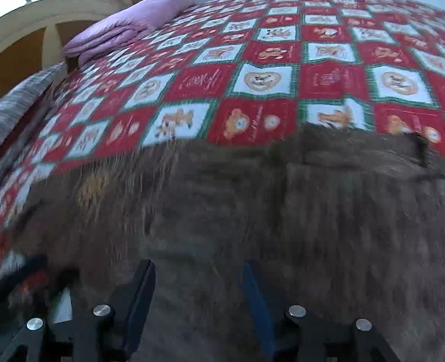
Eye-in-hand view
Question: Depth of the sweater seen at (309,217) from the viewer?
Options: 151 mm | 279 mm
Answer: 151 mm

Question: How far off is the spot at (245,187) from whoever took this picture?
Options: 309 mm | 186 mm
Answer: 186 mm

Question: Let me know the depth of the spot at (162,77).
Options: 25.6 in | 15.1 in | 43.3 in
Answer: 15.1 in

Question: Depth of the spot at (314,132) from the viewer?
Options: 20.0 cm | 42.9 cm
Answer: 20.0 cm

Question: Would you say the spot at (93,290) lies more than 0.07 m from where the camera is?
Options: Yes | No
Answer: Yes

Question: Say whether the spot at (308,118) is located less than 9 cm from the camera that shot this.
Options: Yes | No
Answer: No

